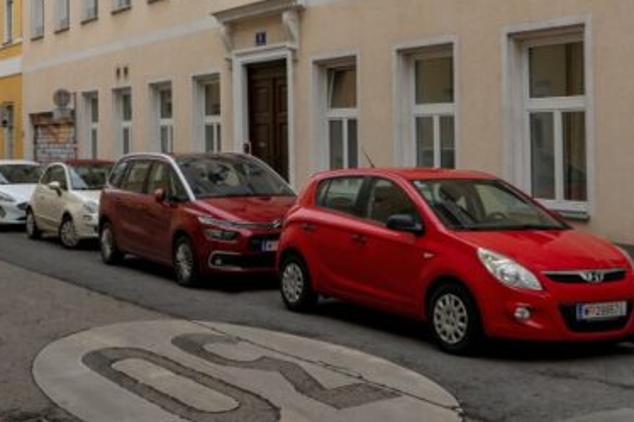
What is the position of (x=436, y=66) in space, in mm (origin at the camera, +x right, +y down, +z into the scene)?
(1695, -2058, 14924)

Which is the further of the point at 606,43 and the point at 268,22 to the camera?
the point at 268,22

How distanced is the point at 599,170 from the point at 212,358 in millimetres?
5720

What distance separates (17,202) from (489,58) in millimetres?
11773

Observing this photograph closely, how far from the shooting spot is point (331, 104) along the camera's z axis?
56.7 ft

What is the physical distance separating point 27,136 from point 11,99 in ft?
6.47

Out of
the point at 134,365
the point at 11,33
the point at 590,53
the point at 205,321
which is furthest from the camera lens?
the point at 11,33

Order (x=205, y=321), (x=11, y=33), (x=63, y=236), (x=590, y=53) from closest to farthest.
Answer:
(x=205, y=321)
(x=590, y=53)
(x=63, y=236)
(x=11, y=33)

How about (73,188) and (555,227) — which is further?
(73,188)

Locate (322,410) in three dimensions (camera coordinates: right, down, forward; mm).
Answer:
(30, 1280, 6860)

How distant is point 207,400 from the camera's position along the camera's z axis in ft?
23.3

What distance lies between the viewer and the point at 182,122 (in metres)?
21.5

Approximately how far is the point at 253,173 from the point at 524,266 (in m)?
6.19

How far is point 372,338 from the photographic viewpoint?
30.6ft

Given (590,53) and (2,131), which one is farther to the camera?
(2,131)

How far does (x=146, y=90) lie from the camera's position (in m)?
23.2

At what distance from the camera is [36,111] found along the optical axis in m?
30.4

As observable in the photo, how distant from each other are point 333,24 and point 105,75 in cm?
1038

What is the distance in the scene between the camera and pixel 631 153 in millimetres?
11739

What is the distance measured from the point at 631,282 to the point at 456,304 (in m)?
1.41

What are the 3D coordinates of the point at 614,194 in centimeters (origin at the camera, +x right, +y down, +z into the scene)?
(330, -21, 1199)

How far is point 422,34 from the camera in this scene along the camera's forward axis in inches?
576

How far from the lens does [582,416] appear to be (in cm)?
685
